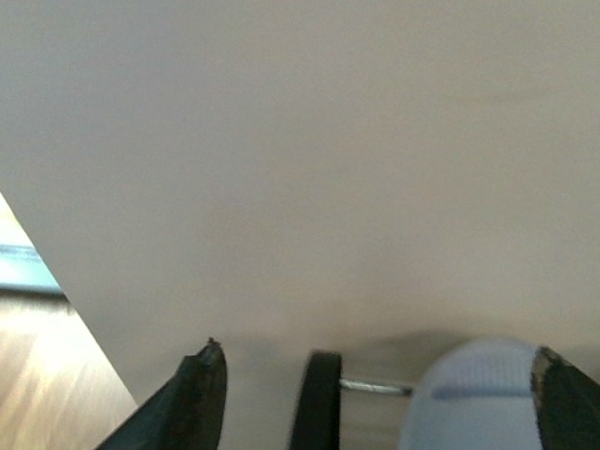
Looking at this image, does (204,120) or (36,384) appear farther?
(36,384)

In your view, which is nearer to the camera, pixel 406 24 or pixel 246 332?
pixel 406 24

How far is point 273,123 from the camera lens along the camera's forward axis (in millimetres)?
254

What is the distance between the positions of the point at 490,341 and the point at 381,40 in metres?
0.20

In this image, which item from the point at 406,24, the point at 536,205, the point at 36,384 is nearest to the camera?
the point at 406,24

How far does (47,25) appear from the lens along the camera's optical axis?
0.771ft

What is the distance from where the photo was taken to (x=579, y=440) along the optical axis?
78 mm

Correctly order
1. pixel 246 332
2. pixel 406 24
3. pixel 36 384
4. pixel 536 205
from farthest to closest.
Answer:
1. pixel 36 384
2. pixel 246 332
3. pixel 536 205
4. pixel 406 24

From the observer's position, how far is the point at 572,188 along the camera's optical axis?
258mm

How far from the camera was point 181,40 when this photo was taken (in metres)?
0.23

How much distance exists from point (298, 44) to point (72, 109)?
0.12 meters

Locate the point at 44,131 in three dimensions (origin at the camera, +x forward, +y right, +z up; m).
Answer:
(0.278, -0.130, 0.048)

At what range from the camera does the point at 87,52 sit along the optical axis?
242mm

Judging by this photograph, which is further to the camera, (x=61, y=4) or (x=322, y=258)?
(x=322, y=258)

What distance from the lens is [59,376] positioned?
0.89 m

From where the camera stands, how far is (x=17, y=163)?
29.7cm

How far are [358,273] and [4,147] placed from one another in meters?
0.21

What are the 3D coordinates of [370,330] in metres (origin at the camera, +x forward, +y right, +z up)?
(0.358, 0.048, -0.072)

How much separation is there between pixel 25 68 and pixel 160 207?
9.5 centimetres

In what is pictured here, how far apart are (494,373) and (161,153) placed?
0.719ft

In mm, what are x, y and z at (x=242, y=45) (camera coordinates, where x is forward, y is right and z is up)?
(229, -24, 75)

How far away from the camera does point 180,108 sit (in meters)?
0.26

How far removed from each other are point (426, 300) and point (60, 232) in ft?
0.76
